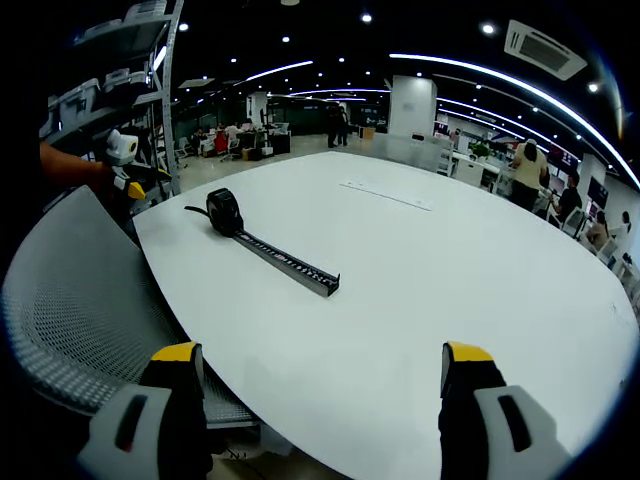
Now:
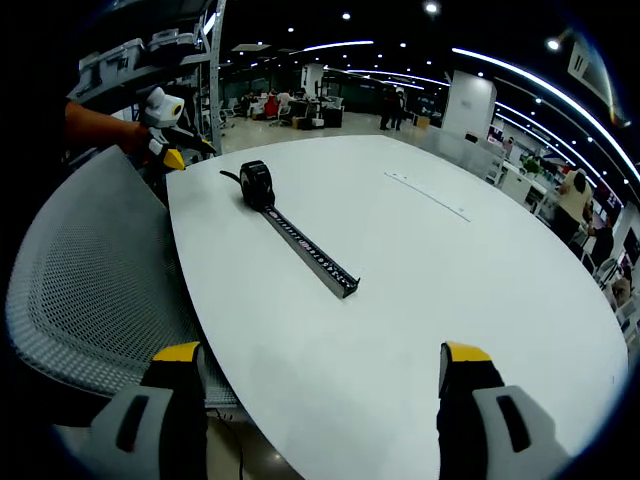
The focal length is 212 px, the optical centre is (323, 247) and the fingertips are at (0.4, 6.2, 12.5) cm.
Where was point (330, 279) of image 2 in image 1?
[312, 282]
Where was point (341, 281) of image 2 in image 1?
[322, 281]
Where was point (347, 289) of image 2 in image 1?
[330, 288]
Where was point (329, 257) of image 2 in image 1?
[306, 263]
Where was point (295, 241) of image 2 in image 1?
[271, 256]
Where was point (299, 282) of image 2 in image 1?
[282, 291]
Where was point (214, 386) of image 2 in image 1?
[222, 403]
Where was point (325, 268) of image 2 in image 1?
[305, 273]
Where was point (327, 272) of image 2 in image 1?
[308, 277]
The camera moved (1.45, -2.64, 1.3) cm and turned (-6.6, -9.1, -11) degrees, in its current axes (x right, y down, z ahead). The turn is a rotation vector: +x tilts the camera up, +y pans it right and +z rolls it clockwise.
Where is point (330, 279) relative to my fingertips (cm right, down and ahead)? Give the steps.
Same point in image 1: (312, 282)
Lens distortion: small
Without the rotation = (312, 282) rotated by (6.6, 9.1, 11) degrees = (341, 258)
Disparity in y = 258 − 279 = -21 px
Pixels from centre = 258 − 247 = 11 px
Depth = (focal length × move down − pixels from centre × move ahead) ÷ disparity = (212 × (-2.64) − 11 × 1.3) ÷ (-21) = (-559.68 − 14.3) ÷ (-21) = -573.98 ÷ (-21) = 27.3 cm
Right of the camera = (x − centre x) × depth ÷ focal length = (330 − 323) × 27.3 ÷ 212 = 0.9 cm
Down from the camera = (y − centre y) × depth ÷ focal length = (279 − 247) × 27.3 ÷ 212 = 4.1 cm
From the fingertips = (right, down, depth) − fingertips = (0.9, 4.1, 27.3) − (0.4, 6.2, 12.5) = (0.5, -2.1, 14.8) cm
Would the fingertips close on that exact spot? no
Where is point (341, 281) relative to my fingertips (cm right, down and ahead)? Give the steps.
Same point in image 1: (322, 281)
Lens distortion: small
Without the rotation = (322, 281) rotated by (6.6, 9.1, 11) degrees = (351, 259)
Disparity in y = 259 − 281 = -22 px
Pixels from centre = 259 − 247 = 12 px
Depth = (focal length × move down − pixels from centre × move ahead) ÷ disparity = (212 × (-2.64) − 12 × 1.3) ÷ (-22) = (-559.68 − 15.6) ÷ (-22) = -575.28 ÷ (-22) = 26.1 cm
Right of the camera = (x − centre x) × depth ÷ focal length = (341 − 323) × 26.1 ÷ 212 = 2.2 cm
Down from the camera = (y − centre y) × depth ÷ focal length = (281 − 247) × 26.1 ÷ 212 = 4.2 cm
From the fingertips = (right, down, depth) − fingertips = (2.2, 4.2, 26.1) − (0.4, 6.2, 12.5) = (1.8, -2.0, 13.6) cm
Would the fingertips close on that exact spot? no
